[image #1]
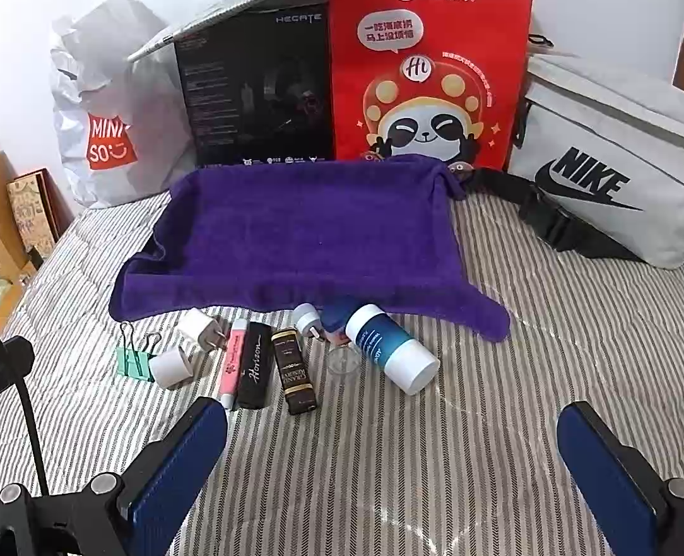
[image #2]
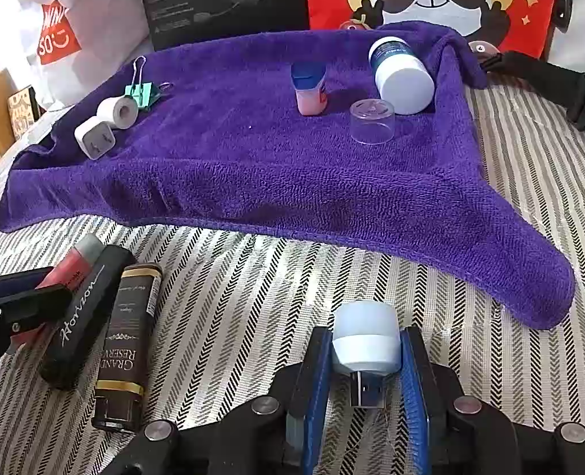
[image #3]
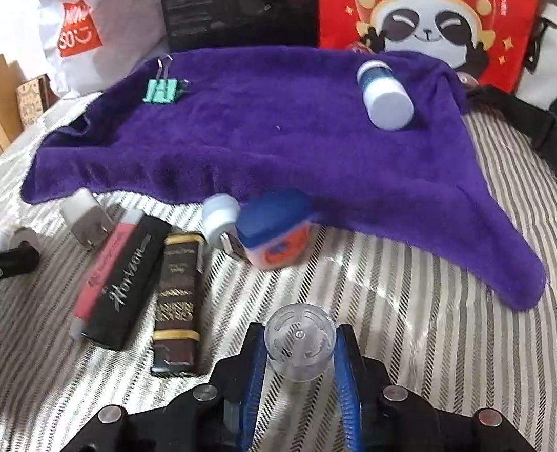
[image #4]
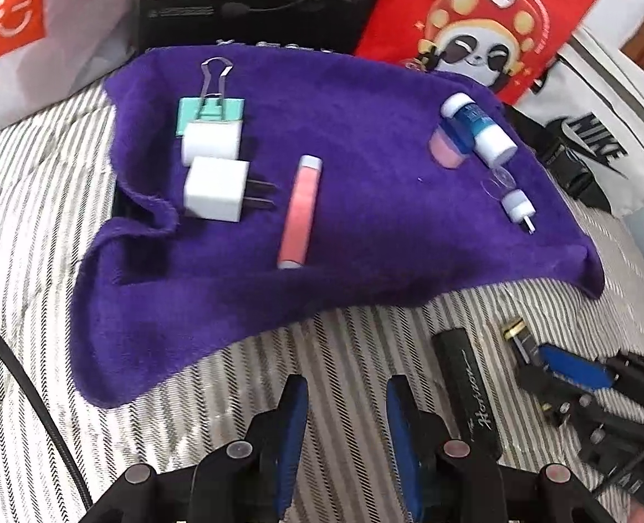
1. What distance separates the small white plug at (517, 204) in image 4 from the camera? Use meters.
0.240 m
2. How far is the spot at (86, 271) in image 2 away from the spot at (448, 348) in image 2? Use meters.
0.176 m
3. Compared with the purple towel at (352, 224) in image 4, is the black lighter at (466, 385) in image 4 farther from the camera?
no
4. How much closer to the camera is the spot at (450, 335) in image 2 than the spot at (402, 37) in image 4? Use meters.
0.152 m
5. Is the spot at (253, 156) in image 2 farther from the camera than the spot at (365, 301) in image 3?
yes
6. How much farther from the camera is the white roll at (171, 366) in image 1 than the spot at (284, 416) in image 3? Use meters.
0.192 m
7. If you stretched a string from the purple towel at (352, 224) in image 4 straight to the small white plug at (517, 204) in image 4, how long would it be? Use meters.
0.146 m
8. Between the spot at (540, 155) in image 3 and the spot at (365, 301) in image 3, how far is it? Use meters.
0.242 m
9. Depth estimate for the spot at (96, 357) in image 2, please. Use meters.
0.140 m
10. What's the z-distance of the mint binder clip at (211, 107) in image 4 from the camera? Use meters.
0.197 m
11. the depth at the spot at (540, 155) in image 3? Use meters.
0.215 m
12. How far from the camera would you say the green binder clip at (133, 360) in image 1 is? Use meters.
0.318 m
